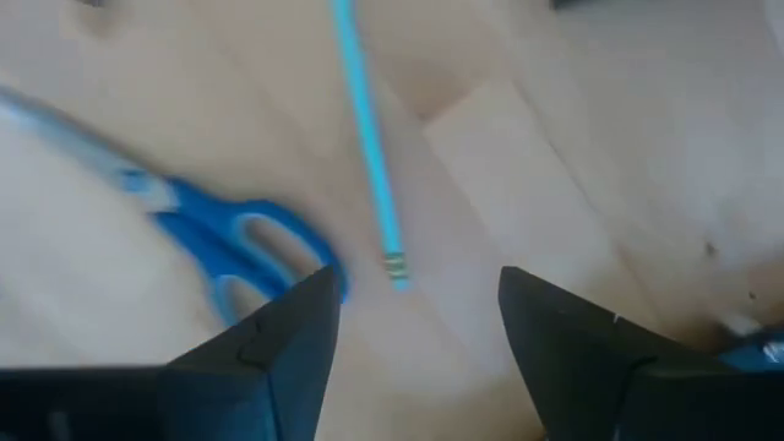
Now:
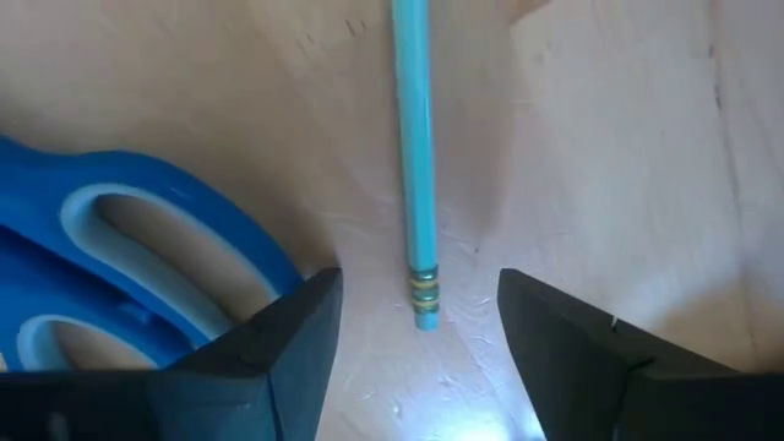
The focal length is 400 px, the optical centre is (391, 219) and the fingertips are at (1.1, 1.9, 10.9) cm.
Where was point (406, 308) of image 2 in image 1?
[386, 277]
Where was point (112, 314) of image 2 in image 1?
[253, 275]
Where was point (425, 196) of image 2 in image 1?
[390, 215]
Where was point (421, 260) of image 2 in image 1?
[388, 247]
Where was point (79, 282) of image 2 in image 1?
[234, 261]
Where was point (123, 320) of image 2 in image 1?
[258, 278]
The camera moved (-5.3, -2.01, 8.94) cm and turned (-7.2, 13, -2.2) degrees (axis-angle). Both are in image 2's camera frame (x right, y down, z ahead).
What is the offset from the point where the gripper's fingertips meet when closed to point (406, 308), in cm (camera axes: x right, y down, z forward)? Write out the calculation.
Match in image 1: (386, 277)
Lens distortion: small
Without the rotation = (386, 277) rotated by (7.2, -13, 2.2) degrees = (292, 225)
Disparity in x = 292 - 406 = -114 px
Pixels from centre = 292 - 391 = -99 px
Depth = (focal length * move right - pixels from centre * move ahead) / disparity = (400 * (-5.3) - (-99) * 8.94) / (-114) = (-2120 - (-885.06)) / (-114) = -1234.94 / (-114) = 10.8 cm
Right of the camera = (x - centre x) * depth / focal length = (406 - 391) * 10.8 / 400 = 0.4 cm
Down from the camera = (y - centre y) * depth / focal length = (308 - 219) * 10.8 / 400 = 2.4 cm
Offset = (right, down, depth) - fingertips = (0.4, 2.4, 10.8) - (1.1, 1.9, 10.9) = (-0.7, 0.5, -0.1) cm
Would the fingertips close on that exact spot? yes
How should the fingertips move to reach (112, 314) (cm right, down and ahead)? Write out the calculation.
Match in image 1: (253, 275)
Lens distortion: small
Without the rotation = (253, 275) rotated by (7.2, -13, 2.2) degrees = (141, 220)
Disparity in y = 220 - 314 = -94 px
Pixels from centre = 220 - 219 = 1 px
Depth = (focal length * move down - pixels from centre * move ahead) / disparity = (400 * (-2.01) - 1 * 8.94) / (-94) = (-804 - 8.94) / (-94) = -812.94 / (-94) = 8.6 cm
Right of the camera = (x - centre x) * depth / focal length = (112 - 391) * 8.6 / 400 = -6.0 cm
Down from the camera = (y - centre y) * depth / focal length = (314 - 219) * 8.6 / 400 = 2.0 cm
Offset = (right, down, depth) - fingertips = (-6.0, 2.0, 8.6) - (1.1, 1.9, 10.9) = (-7.1, 0.1, -2.3) cm
Would the fingertips close on that exact spot? no
